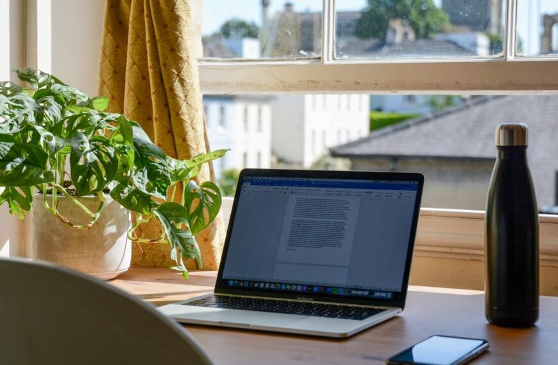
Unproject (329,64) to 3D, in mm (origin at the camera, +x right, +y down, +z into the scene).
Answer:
(107, -251, 1536)

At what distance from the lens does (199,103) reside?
145 centimetres

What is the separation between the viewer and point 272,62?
1.61 meters

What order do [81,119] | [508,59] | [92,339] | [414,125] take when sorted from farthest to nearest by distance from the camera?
[414,125] → [508,59] → [81,119] → [92,339]

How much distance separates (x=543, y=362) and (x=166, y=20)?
94 cm

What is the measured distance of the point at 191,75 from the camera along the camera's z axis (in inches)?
56.4

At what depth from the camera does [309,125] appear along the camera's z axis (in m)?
23.6

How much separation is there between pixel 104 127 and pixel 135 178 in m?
0.10

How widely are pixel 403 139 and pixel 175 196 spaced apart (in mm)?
18830

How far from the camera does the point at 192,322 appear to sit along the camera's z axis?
38.7 inches

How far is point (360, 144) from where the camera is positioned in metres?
19.4

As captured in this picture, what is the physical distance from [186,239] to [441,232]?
53cm

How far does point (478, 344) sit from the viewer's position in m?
0.85

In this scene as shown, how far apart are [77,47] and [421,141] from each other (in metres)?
18.8

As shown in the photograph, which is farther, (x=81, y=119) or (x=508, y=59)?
(x=508, y=59)

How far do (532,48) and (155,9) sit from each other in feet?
2.44

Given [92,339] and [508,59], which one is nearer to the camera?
[92,339]

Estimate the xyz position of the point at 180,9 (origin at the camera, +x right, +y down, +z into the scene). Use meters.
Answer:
(-0.19, -0.34, 1.42)

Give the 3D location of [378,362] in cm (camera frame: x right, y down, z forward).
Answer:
(11, 20, 82)

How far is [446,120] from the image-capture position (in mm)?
20719

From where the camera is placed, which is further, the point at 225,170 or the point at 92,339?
the point at 225,170

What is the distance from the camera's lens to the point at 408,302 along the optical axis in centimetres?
113

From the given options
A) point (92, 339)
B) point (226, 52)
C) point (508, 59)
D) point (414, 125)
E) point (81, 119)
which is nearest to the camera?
point (92, 339)
